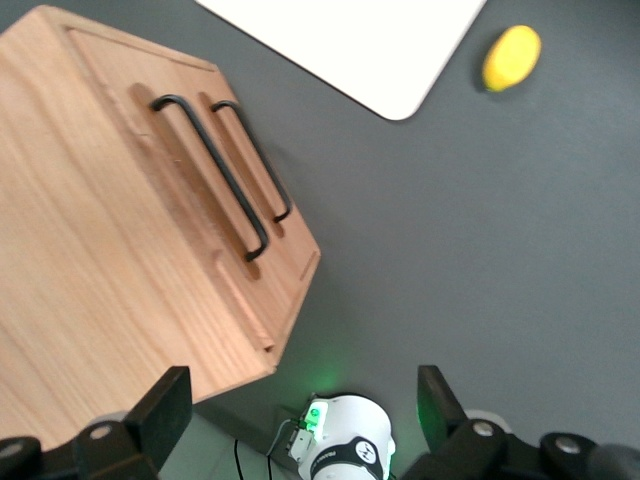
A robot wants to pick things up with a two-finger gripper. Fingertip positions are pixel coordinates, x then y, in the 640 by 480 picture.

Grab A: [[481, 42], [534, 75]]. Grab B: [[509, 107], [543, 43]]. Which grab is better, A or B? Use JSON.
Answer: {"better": "A", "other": "slips"}

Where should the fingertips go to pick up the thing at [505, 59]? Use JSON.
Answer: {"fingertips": [[483, 47], [528, 76]]}

